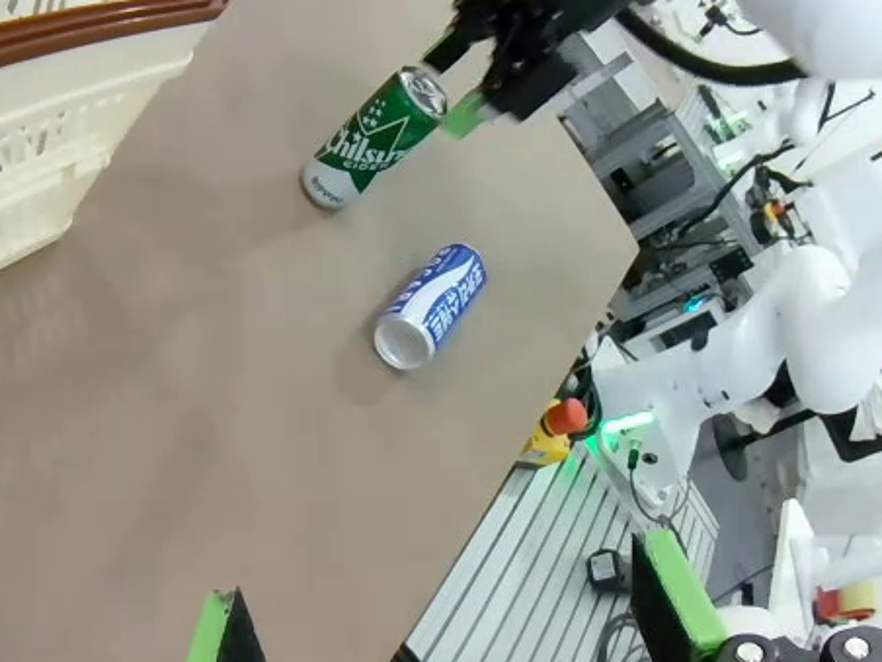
What is the distance between the camera and the blue can near (410, 332), in centimetres? It's about 54.2 cm away.
Ignore everything else; how wide is the blue can near (410, 332), in centimetres? Best guess: 4.8 cm.
Exceeds 3 cm in width: the green can near (404, 110)? True or false? true
